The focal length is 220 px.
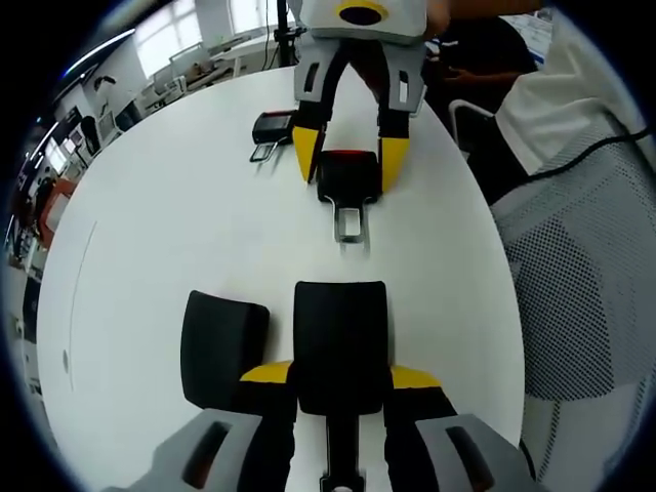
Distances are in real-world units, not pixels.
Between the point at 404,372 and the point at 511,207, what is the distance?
18.1 cm

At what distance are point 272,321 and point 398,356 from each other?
3.22 inches

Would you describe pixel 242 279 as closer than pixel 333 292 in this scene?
No

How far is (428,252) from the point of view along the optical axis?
0.149 m

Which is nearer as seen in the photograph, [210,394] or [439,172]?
[210,394]

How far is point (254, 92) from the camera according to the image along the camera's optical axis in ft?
0.885

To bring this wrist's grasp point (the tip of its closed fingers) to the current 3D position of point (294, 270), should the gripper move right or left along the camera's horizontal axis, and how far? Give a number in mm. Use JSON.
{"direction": "left", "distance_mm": 32}

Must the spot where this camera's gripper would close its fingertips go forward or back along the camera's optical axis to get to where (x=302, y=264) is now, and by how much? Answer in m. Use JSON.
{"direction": "forward", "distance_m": 0.029}

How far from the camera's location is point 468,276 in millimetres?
142

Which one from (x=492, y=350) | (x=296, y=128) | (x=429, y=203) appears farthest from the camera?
(x=429, y=203)

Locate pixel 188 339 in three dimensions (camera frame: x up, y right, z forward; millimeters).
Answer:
(-47, -90, 102)

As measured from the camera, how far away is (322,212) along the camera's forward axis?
162mm

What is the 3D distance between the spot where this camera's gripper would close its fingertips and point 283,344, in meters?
0.038

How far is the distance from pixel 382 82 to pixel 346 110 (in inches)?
4.53

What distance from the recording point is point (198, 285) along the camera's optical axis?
0.451ft

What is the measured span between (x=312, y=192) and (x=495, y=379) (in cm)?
20.7

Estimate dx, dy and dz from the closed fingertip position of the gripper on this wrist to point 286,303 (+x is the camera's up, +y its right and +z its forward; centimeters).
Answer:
(3.1, -3.6, 1.9)

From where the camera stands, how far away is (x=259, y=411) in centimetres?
5.9

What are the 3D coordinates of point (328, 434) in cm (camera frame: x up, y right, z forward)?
(-8.7, -0.5, 8.4)

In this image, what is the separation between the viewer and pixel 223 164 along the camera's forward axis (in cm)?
18.8

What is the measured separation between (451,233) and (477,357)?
0.320 feet

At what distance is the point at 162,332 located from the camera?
0.121 meters

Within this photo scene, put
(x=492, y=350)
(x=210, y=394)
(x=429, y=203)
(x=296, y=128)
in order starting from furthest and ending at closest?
(x=429, y=203) → (x=296, y=128) → (x=492, y=350) → (x=210, y=394)

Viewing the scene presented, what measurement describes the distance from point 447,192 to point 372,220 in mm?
83

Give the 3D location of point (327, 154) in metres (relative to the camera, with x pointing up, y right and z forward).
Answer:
(0.086, -0.008, 0.159)

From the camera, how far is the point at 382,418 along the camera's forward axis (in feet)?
0.344

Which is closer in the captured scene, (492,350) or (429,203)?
(492,350)
